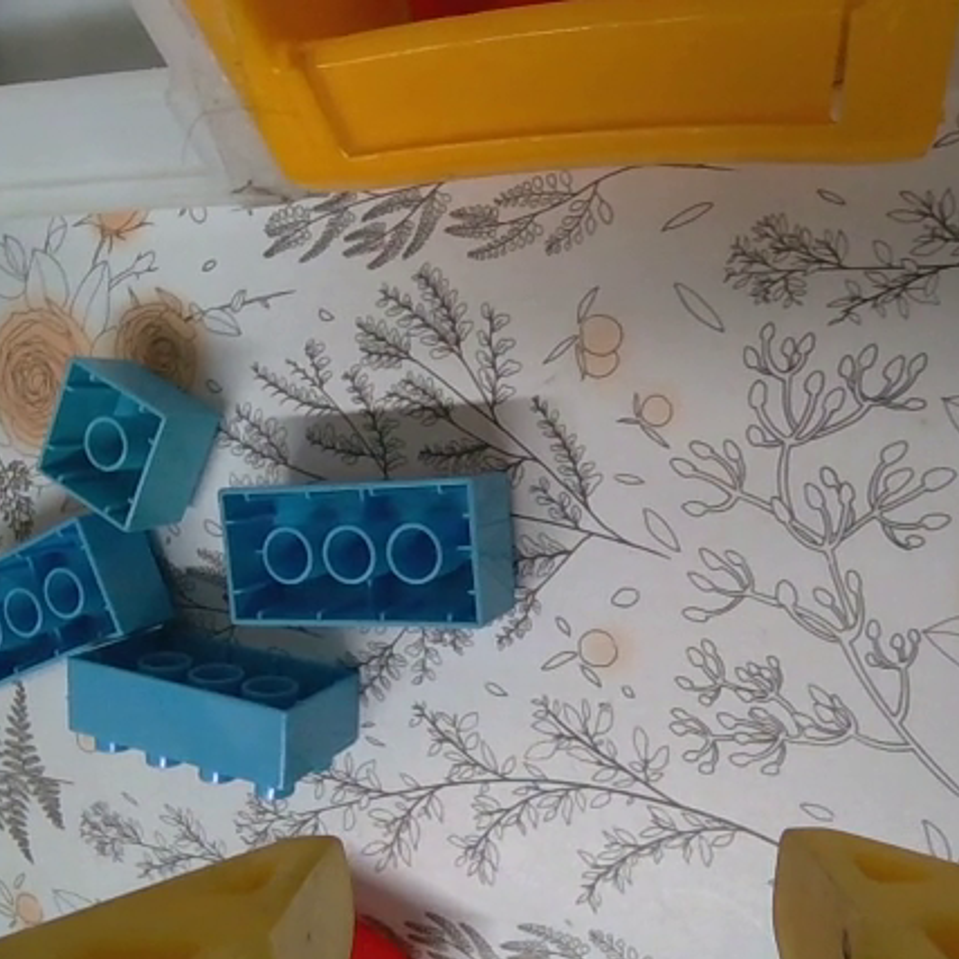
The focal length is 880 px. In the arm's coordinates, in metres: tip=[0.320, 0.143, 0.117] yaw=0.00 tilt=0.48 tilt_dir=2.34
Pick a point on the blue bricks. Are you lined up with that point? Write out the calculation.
Blue bricks: at (367, 551)
Spot straight below the gripper: (720, 653)
Offset right in the picture: about -0.076 m
Offset up in the picture: about 0.022 m
Picture right, in the arm's axes = (cos(yaw), sin(yaw)) = (cos(0.00), sin(0.00)) = (1.000, 0.000)
Picture up, in the arm's axes = (-sin(yaw), cos(yaw)) = (0.000, 1.000)
Move = offset right * picture right + offset up * picture up = -0.076 * (1.000, 0.000) + 0.022 * (0.000, 1.000) = (-0.076, 0.022) m
New position = tip + move = (0.320, 0.143) + (-0.076, 0.022) = (0.244, 0.165) m
Distance to move = sqrt((-0.076)^2 + 0.022^2) = 0.079 m
Lined up (within 0.02 m)? 0.079 >= 0.02, so no
